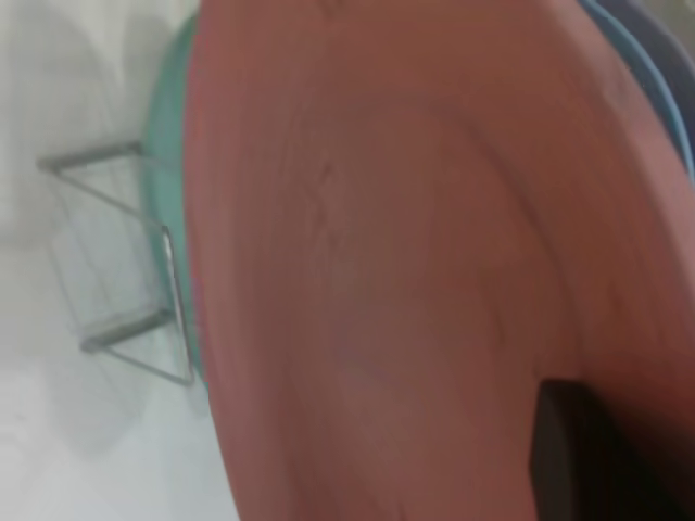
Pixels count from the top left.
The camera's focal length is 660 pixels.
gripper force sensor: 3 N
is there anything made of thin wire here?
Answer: yes, there is
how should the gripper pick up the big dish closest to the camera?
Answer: pinch it gently by the rim
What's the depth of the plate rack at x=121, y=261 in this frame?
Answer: approx. 32.0 centimetres
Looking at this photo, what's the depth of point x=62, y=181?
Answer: approx. 29.6 centimetres
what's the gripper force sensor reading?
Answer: 3 N
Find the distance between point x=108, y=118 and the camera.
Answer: approx. 30.4 centimetres
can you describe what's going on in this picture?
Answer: a reddish-pink plate or shallow dish fills most of the view, with a teal one and some blue ones partly hidden behind it. a thin metal wire rack sticks out on the left over a pale surface. a dark, blurry part pokes in at the bottom right, probably the gripper.
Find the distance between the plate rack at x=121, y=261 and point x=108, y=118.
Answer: approx. 6.7 centimetres
